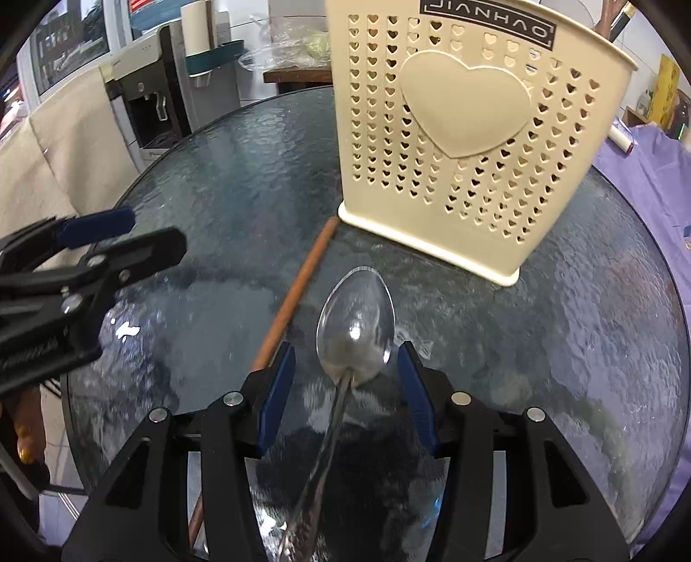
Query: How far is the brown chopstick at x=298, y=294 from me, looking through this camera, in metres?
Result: approx. 0.145 meters
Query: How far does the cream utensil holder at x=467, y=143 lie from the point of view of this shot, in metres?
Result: approx. 0.100 meters
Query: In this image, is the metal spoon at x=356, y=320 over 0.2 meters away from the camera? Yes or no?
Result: no
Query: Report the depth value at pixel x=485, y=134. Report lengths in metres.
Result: approx. 0.092 meters
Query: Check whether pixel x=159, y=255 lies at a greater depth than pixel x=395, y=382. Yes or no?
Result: no
